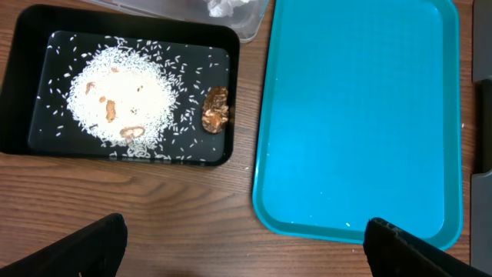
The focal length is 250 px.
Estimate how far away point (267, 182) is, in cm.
33.7
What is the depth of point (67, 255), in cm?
6.5
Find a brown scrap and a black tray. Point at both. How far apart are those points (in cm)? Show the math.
Brown scrap: pixel (216, 108), depth ≈ 32.2 cm
Black tray: pixel (23, 69), depth ≈ 30.1 cm
Gap across the image ≈ 23.7 cm
Depth gap = 32.2 - 30.1 = 2.1 cm
Straight-line distance = sqrt(gap across the image^2 + depth gap^2) = sqrt(23.7^2 + 2.1^2) = 23.8 cm
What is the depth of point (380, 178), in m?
0.359
